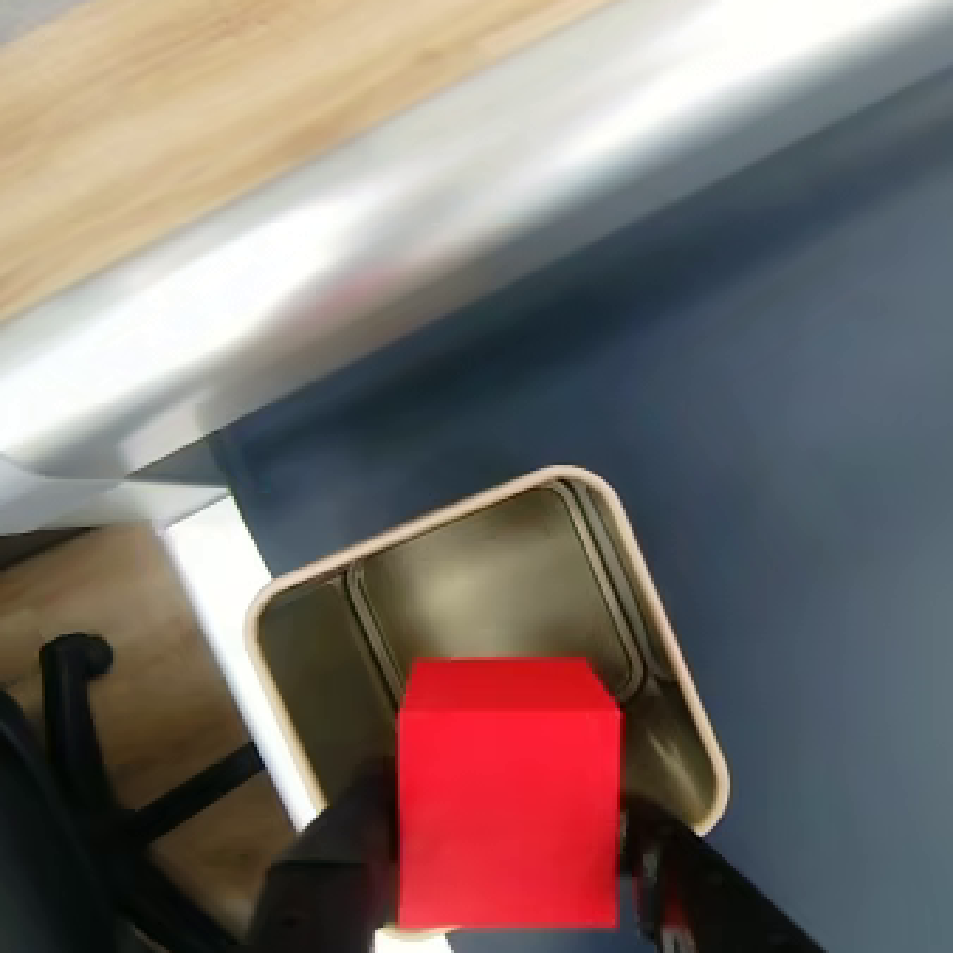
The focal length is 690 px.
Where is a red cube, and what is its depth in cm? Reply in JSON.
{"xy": [506, 742], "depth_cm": 11.3}
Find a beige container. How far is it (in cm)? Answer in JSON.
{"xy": [531, 568], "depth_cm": 19.1}
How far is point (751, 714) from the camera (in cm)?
20.5
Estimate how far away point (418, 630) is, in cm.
19.6
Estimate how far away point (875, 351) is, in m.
0.185
